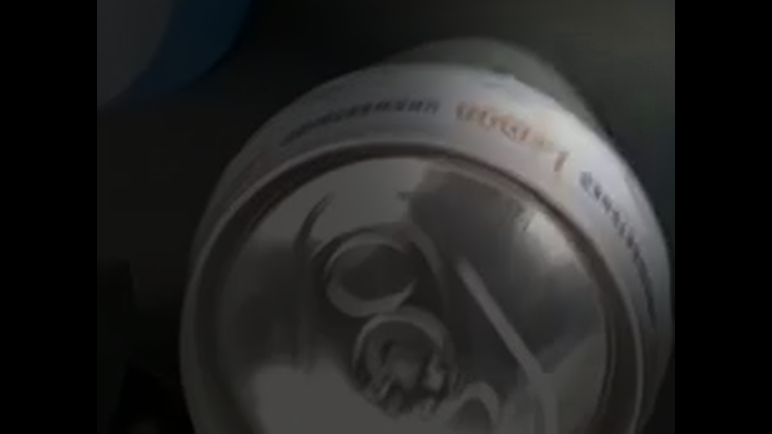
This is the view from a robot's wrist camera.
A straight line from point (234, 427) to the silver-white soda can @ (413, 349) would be twenty-five millimetres long.
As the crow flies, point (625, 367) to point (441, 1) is one hundred thirty millimetres.
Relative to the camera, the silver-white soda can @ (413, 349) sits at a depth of ninety-nine millimetres.
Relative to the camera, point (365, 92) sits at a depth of ninety-eight millimetres.
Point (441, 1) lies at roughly two hundred six millimetres from the camera.
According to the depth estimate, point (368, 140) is ninety-two millimetres from the camera.
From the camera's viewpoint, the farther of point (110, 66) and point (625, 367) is point (110, 66).
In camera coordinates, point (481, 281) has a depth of ninety-seven millimetres.
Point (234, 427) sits one hundred five millimetres from the camera.
